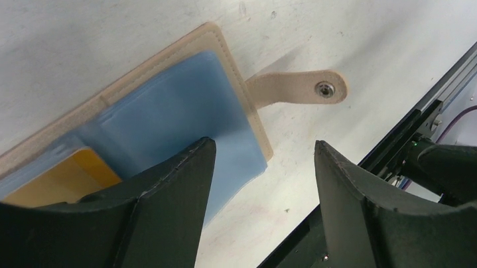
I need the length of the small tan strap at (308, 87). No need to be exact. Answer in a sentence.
It measures roughly 0.06 meters.
